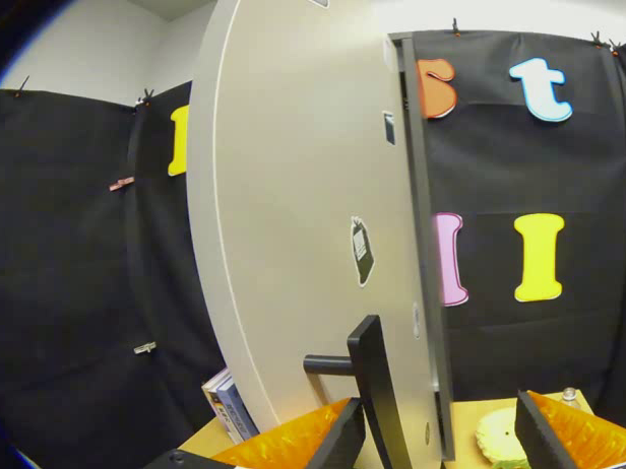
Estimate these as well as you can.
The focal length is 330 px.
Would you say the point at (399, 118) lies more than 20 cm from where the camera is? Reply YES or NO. YES
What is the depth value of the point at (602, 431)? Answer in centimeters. 6.0 cm
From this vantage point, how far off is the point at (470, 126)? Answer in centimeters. 79.6 cm
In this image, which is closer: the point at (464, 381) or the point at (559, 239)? The point at (559, 239)
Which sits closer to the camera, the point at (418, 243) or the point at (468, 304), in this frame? The point at (418, 243)
